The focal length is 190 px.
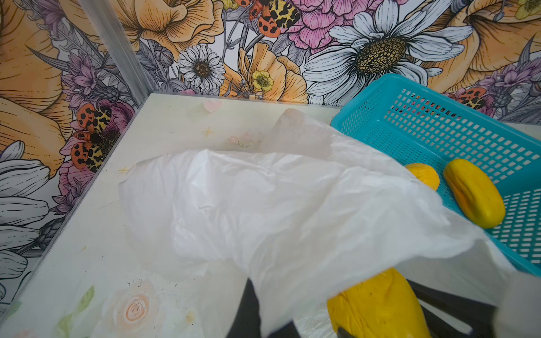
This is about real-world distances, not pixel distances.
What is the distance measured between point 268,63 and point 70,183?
1.684 ft

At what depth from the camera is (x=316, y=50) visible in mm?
454

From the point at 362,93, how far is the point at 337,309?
0.39 meters

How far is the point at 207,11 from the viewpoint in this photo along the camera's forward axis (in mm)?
416

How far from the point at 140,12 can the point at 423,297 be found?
0.64 meters

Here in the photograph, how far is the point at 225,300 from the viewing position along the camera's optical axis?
0.29 m

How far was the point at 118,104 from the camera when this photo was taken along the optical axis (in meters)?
0.51

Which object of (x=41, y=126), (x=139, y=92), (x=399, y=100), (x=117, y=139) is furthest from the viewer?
(x=139, y=92)

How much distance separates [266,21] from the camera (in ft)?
1.37

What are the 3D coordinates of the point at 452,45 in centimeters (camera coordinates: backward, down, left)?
(-41.6, -23.9, -41.4)

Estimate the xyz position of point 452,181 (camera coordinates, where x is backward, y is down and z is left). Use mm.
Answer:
(-389, 36, -386)

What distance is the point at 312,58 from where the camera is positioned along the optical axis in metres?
0.47

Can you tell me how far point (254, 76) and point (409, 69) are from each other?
1.273 feet

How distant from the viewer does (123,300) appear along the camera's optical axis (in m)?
0.29

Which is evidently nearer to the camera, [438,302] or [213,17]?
[438,302]

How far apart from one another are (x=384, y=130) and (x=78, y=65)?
0.71 metres

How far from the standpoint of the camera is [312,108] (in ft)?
1.81

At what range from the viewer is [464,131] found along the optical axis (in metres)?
0.40

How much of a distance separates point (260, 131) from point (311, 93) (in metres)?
0.19

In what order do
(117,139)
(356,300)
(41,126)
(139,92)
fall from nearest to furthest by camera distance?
1. (356,300)
2. (41,126)
3. (117,139)
4. (139,92)

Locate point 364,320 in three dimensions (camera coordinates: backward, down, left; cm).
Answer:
(-13.4, 10.5, -7.1)

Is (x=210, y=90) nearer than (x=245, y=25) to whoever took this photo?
No

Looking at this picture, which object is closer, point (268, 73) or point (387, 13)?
point (387, 13)
